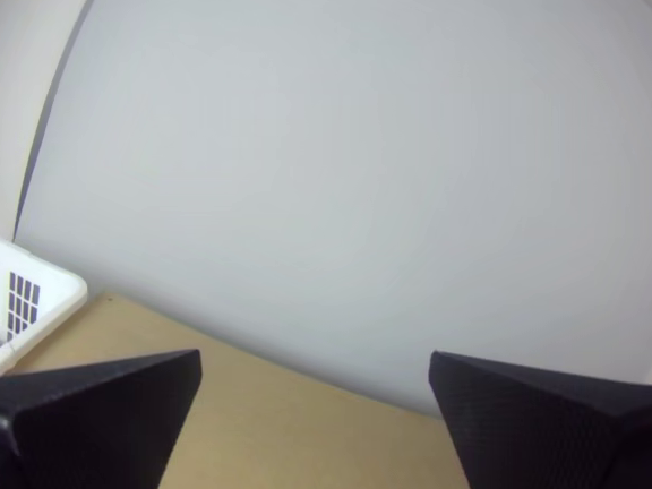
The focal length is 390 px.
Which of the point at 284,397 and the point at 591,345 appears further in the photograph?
the point at 591,345

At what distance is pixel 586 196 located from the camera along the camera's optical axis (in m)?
0.75

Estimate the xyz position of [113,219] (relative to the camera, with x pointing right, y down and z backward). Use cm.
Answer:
(-45.8, -5.9, -75.8)

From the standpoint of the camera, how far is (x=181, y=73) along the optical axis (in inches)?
27.46

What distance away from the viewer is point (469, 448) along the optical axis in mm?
83

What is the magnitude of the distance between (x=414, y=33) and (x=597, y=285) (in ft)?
2.38

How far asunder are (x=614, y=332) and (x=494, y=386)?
108.0 cm

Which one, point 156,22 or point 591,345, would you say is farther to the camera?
point 591,345

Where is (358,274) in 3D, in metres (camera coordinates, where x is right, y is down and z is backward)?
(0.065, 0.060, -0.781)

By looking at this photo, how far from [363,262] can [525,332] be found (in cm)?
43.1

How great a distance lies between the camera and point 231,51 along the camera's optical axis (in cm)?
69.1

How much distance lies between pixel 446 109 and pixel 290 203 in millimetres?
362

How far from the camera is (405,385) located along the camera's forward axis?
2.759ft

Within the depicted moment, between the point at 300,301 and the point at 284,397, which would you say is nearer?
the point at 284,397

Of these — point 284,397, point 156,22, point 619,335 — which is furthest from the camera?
point 619,335

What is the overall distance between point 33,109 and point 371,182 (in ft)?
2.66

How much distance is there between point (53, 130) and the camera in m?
0.71

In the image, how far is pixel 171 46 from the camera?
68.5 centimetres

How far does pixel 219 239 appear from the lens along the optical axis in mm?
766

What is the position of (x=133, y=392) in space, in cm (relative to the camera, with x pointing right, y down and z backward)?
(-3.9, 2.9, -6.8)

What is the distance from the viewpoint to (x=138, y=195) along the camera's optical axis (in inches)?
29.43

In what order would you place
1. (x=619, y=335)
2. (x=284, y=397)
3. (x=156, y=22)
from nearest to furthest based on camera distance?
(x=284, y=397) < (x=156, y=22) < (x=619, y=335)

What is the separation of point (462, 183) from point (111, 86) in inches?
29.97
